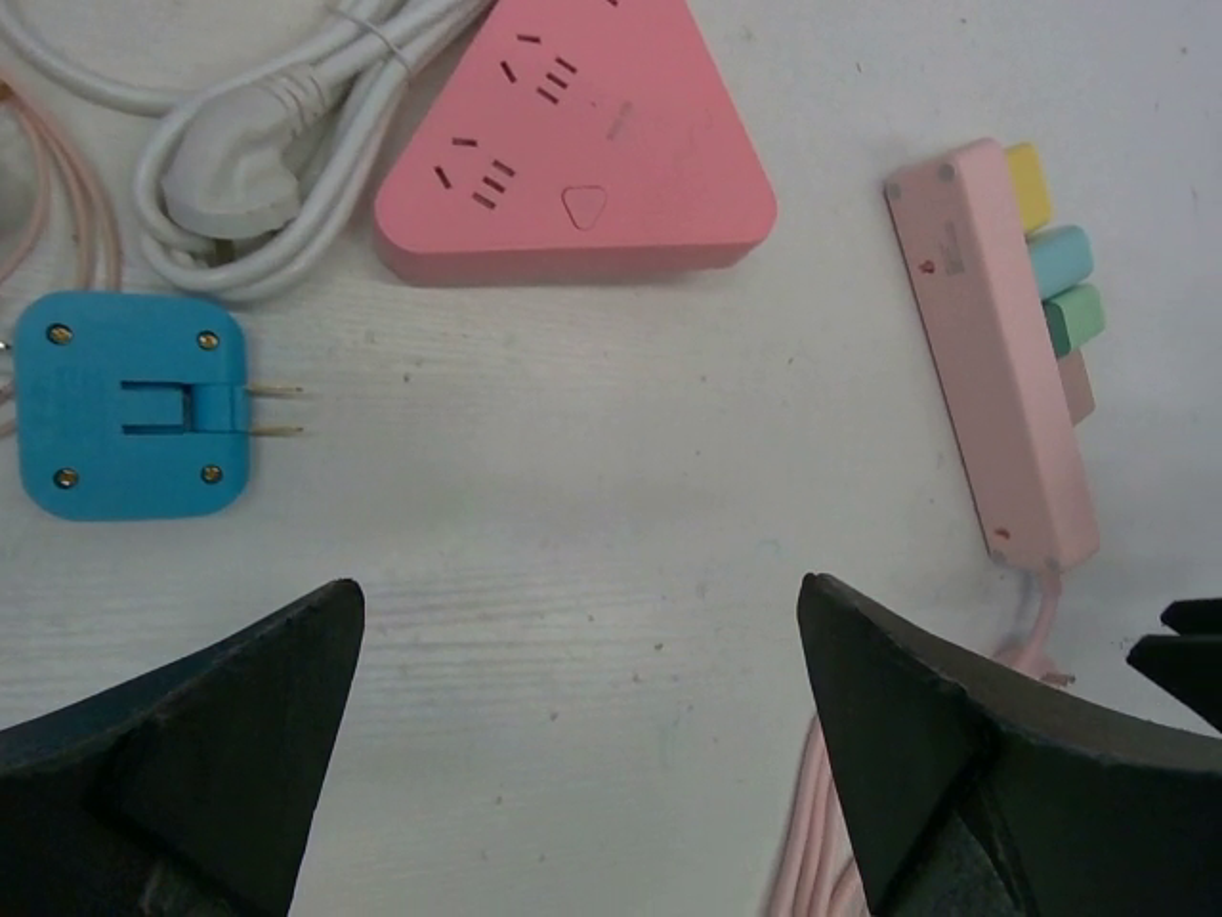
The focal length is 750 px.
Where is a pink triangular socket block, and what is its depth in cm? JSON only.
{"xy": [573, 151], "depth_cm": 23.6}
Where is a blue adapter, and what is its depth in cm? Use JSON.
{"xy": [130, 405], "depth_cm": 20.9}
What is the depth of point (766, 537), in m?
0.323
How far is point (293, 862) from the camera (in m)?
0.115
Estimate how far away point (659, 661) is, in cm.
30.5
